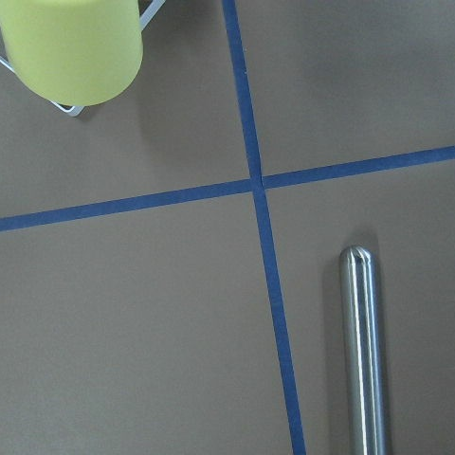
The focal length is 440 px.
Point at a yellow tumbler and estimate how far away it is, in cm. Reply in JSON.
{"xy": [73, 49], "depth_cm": 20.3}
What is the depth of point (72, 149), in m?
0.332
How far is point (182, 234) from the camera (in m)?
0.334
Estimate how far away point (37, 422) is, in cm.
33.9
